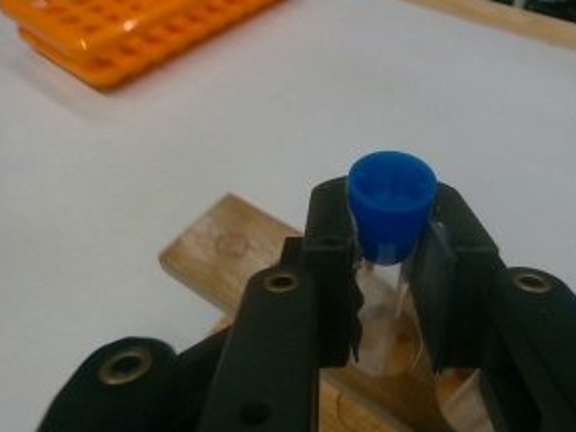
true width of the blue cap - 16 mm
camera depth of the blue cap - 88 mm
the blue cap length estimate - 23 mm
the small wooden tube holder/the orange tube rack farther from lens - the orange tube rack
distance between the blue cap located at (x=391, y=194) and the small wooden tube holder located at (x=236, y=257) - 74 mm
